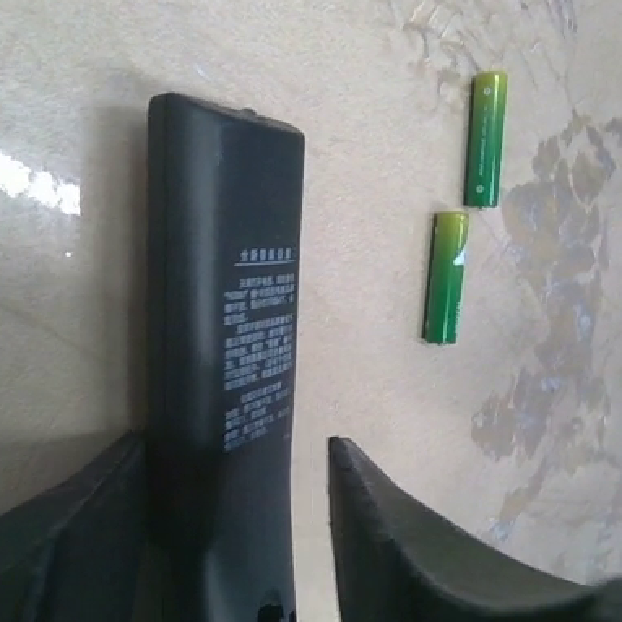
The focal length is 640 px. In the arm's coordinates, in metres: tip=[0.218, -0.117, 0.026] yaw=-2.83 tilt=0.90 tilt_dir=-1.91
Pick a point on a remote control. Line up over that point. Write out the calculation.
Remote control: at (224, 338)
Spot straight below the gripper: (236, 447)
Offset right in the image ≈ -0.009 m
Offset up in the image ≈ 0.028 m
Image right, in the arm's axes = (cos(yaw), sin(yaw)) = (cos(-2.83), sin(-2.83)) = (-0.952, -0.307)
Image up, in the arm's axes = (-sin(yaw), cos(yaw)) = (0.307, -0.952)
Move = offset right × image right + offset up × image up = -0.009 × (-0.952, -0.307) + 0.028 × (0.307, -0.952) = (0.017, -0.024) m
Goal = tip + move = (0.218, -0.117) + (0.017, -0.024) = (0.235, -0.141) m
Length of the move = √(0.017² + (-0.024)²) = 0.029 m
Lined up before the move (within 0.02 m)? 0.029 ≥ 0.02, so no
